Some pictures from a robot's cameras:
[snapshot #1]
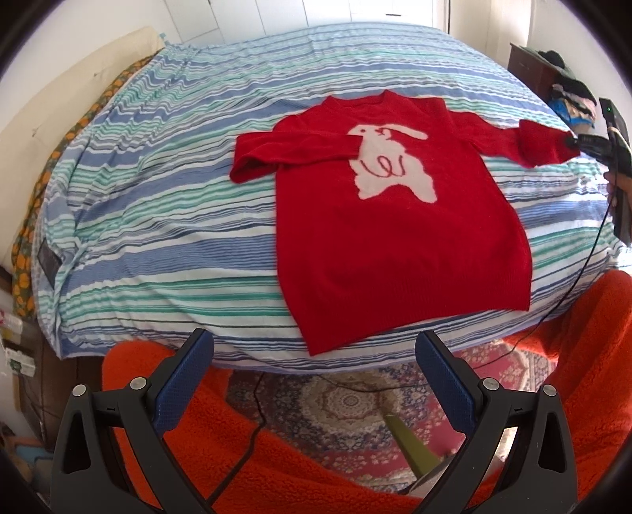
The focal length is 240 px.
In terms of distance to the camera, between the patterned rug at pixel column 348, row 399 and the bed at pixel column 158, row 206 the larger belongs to the patterned rug.
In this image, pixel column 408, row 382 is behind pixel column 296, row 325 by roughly 33.2 centimetres.
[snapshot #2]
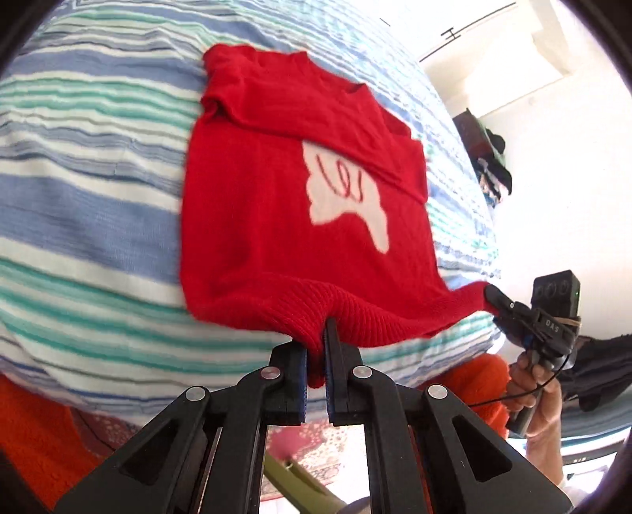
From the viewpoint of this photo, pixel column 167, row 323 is 13.9 centimetres away.
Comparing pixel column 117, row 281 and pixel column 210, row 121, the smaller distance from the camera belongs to pixel column 117, row 281.
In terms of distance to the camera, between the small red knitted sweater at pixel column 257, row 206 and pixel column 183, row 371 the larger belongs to the small red knitted sweater at pixel column 257, row 206.
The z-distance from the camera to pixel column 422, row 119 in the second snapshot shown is 54.7 centimetres.
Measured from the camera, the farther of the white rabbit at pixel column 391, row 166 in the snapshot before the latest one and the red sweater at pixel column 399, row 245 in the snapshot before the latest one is the white rabbit.
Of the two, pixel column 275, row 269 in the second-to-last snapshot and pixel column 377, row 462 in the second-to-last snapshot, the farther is pixel column 377, row 462 in the second-to-last snapshot.
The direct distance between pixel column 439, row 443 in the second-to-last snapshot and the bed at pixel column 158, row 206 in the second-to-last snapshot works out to 93.1 centimetres.
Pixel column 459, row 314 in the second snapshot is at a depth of 19.9 centimetres.
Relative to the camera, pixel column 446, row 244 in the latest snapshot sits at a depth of 40.1 centimetres.
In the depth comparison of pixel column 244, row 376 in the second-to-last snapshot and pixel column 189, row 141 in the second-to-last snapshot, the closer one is pixel column 189, row 141 in the second-to-last snapshot.
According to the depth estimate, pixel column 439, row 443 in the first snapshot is 48.9 centimetres from the camera.
